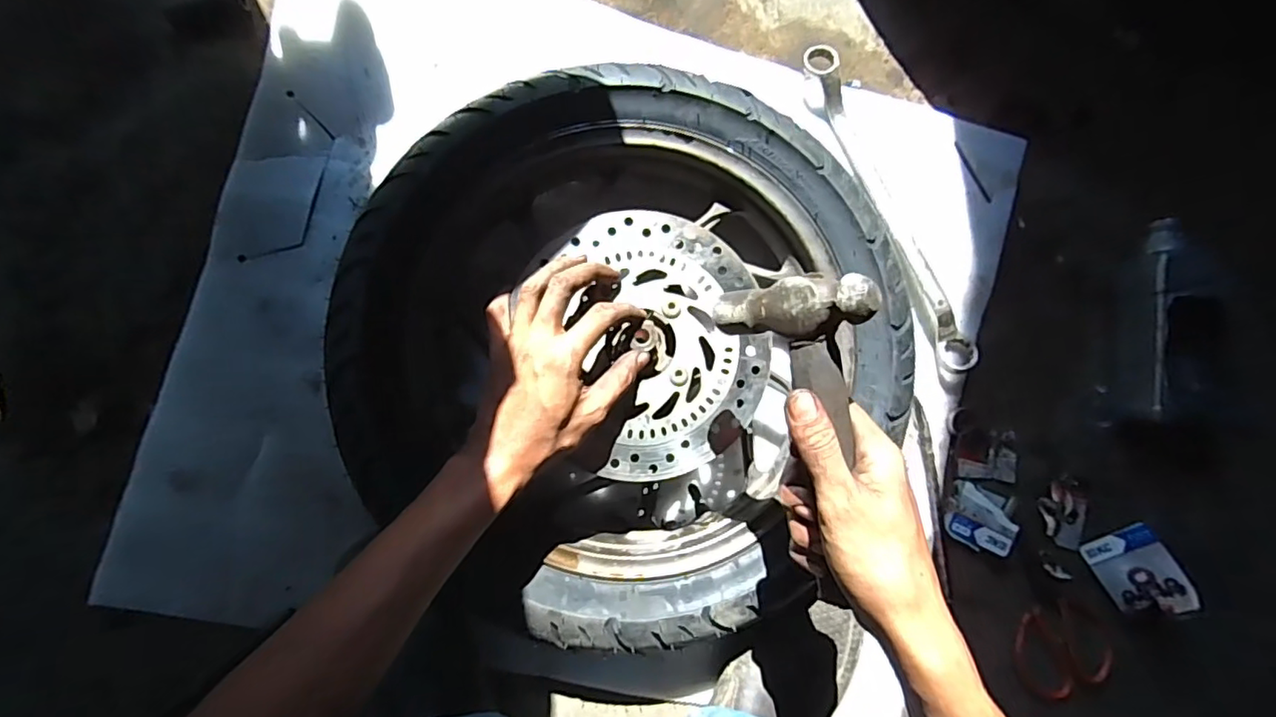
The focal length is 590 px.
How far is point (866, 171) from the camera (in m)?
0.598
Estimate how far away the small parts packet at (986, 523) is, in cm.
61.7
